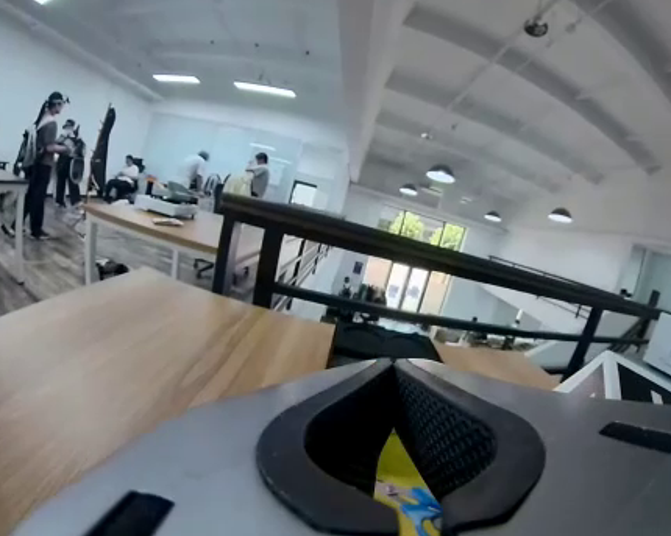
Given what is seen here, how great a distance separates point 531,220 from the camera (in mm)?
4871

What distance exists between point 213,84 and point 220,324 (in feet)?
20.24

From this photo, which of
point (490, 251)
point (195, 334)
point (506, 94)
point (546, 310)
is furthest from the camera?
point (490, 251)

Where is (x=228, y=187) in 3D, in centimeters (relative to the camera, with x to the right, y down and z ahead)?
(-127.1, -90.5, 263.6)

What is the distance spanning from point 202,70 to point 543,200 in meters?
9.01

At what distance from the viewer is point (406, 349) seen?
40.5 cm

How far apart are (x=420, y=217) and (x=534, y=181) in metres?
3.17

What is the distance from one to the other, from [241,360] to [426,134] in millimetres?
5654

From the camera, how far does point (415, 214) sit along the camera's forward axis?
5722 millimetres

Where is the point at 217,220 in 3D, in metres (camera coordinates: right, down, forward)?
(-0.850, -0.324, 1.643)

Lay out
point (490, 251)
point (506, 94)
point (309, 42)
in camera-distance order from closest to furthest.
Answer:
point (506, 94)
point (309, 42)
point (490, 251)

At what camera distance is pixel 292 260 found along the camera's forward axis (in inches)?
71.75

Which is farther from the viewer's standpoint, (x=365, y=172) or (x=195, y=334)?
(x=365, y=172)

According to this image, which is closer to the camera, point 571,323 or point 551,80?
point 551,80

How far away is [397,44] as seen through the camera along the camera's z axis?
2.45 m

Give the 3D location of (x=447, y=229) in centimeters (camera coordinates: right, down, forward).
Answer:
(291.0, -99.1, 566.8)

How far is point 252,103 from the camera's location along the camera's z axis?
4520mm

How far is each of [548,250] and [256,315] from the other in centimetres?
688.8

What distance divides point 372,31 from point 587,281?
20.389 ft

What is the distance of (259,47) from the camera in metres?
3.31

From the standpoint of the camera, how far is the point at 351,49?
1.20m

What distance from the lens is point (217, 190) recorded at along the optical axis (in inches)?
106.35

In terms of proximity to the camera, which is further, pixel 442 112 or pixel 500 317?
pixel 500 317
